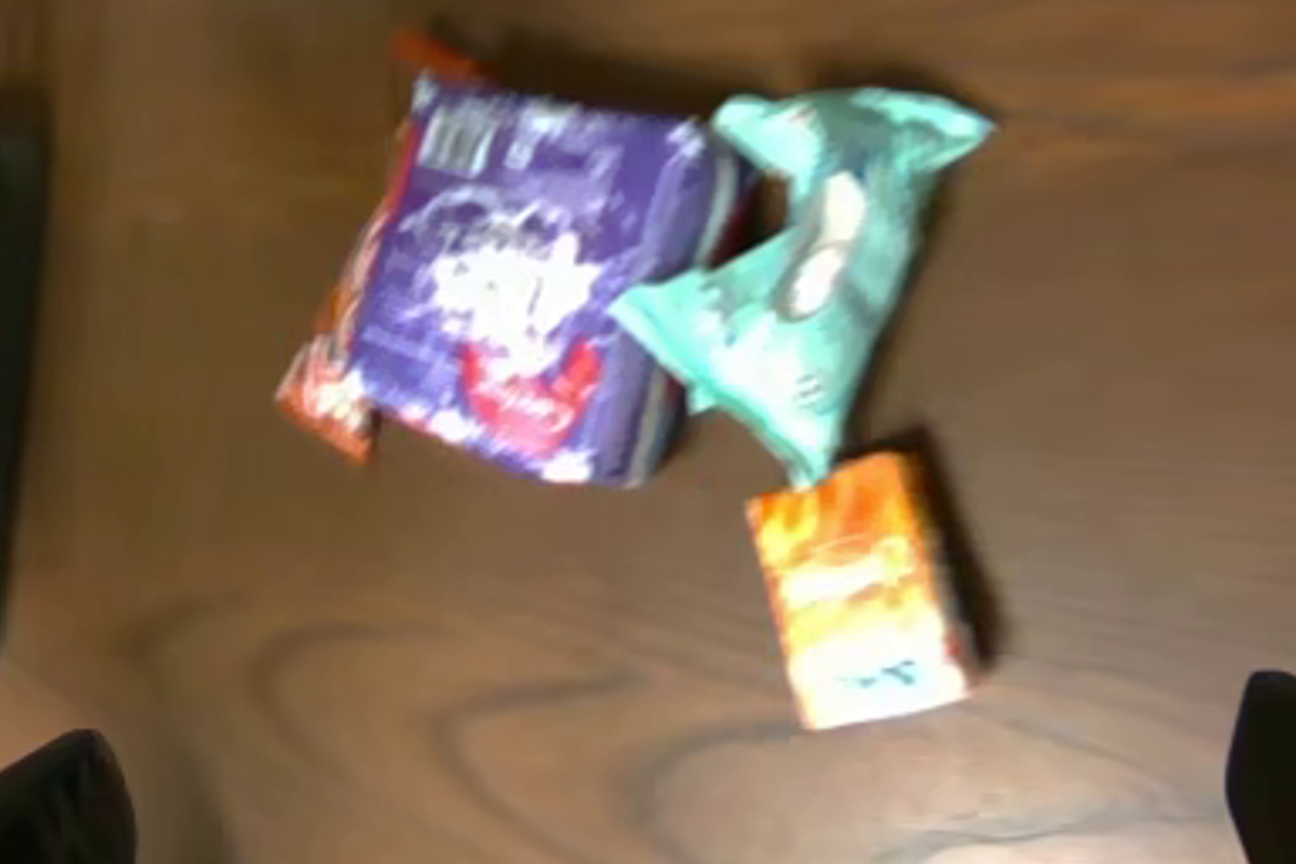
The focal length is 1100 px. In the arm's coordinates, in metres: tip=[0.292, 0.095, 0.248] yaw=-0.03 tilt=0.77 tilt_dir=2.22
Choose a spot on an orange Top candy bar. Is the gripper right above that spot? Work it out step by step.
Orange Top candy bar: at (875, 636)
Where the gripper would land: (1121, 630)
Gap right in the picture ≈ -0.064 m
Gap up in the picture ≈ -0.002 m
Picture right, in the arm's axes = (cos(yaw), sin(yaw)) = (cos(-0.03), sin(-0.03)) = (1.000, -0.030)
Picture up, in the arm's axes = (-sin(yaw), cos(yaw)) = (0.030, 1.000)
Move = gap right × picture right + gap up × picture up = -0.064 × (1.000, -0.030) + (-0.002) × (0.030, 1.000) = (-0.064, 0.000) m
Target = tip + move = (0.292, 0.095) + (-0.064, 0.000) = (0.228, 0.095) m
Length of the move = √((-0.064)² + 0.000²) = 0.064 m
Lined up (within 0.02 m)? 0.064 ≥ 0.02, so no
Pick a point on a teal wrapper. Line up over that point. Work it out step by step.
Teal wrapper: at (764, 325)
Where the gripper would land: (1121, 630)
Gap right in the picture ≈ -0.088 m
Gap up in the picture ≈ 0.089 m
Picture right, in the arm's axes = (cos(yaw), sin(yaw)) = (cos(-0.03), sin(-0.03)) = (1.000, -0.030)
Picture up, in the arm's axes = (-sin(yaw), cos(yaw)) = (0.030, 1.000)
Move = gap right × picture right + gap up × picture up = -0.088 × (1.000, -0.030) + 0.089 × (0.030, 1.000) = (-0.085, 0.092) m
Target = tip + move = (0.292, 0.095) + (-0.085, 0.092) = (0.207, 0.187) m
Length of the move = √((-0.085)² + 0.092²) = 0.125 m
Lined up to begin with (within 0.02 m)? 0.125 ≥ 0.02, so no
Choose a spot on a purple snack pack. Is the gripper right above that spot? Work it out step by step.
Purple snack pack: at (568, 200)
Where the gripper would land: (1121, 630)
Gap right in the picture ≈ -0.150 m
Gap up in the picture ≈ 0.136 m
Picture right, in the arm's axes = (cos(yaw), sin(yaw)) = (cos(-0.03), sin(-0.03)) = (1.000, -0.030)
Picture up, in the arm's axes = (-sin(yaw), cos(yaw)) = (0.030, 1.000)
Move = gap right × picture right + gap up × picture up = -0.150 × (1.000, -0.030) + 0.136 × (0.030, 1.000) = (-0.146, 0.141) m
Target = tip + move = (0.292, 0.095) + (-0.146, 0.141) = (0.146, 0.236) m
Length of the move = √((-0.146)² + 0.141²) = 0.203 m
Lined up (within 0.02 m)? 0.203 ≥ 0.02, so no
